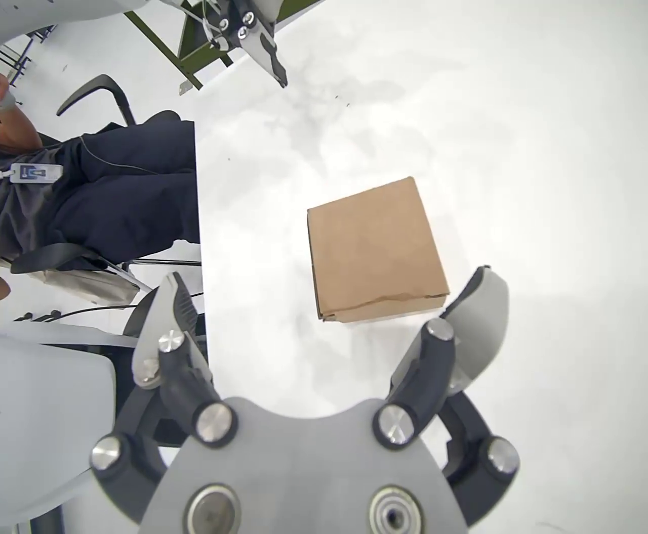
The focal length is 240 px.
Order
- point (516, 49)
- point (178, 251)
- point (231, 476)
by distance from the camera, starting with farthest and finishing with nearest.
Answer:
point (178, 251) → point (516, 49) → point (231, 476)

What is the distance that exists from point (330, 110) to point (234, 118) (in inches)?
6.50

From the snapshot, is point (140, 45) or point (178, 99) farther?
point (140, 45)

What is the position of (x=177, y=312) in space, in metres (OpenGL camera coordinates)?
(-0.053, -0.022, -0.092)

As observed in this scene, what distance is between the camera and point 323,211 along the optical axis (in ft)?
0.60

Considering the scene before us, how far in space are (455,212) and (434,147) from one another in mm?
72

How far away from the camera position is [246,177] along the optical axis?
1.096ft

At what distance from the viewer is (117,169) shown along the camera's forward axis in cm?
53.0

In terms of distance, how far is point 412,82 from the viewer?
0.857ft

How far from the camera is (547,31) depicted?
0.691 feet

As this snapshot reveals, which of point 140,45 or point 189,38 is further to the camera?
point 140,45

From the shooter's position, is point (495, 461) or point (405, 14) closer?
point (495, 461)

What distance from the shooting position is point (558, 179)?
188 mm

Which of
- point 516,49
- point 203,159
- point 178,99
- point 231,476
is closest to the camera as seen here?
point 231,476

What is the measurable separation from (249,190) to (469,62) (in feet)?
0.97

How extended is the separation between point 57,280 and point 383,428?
3.087 ft

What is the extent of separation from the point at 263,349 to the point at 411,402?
23.3 centimetres

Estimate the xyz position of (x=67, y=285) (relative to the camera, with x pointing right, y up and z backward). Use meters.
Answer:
(-0.717, -0.087, -0.660)

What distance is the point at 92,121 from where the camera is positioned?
5.531ft

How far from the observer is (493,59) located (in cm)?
22.9

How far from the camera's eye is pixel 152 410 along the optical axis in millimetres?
73

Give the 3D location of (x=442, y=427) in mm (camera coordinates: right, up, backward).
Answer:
(104, -140, -187)
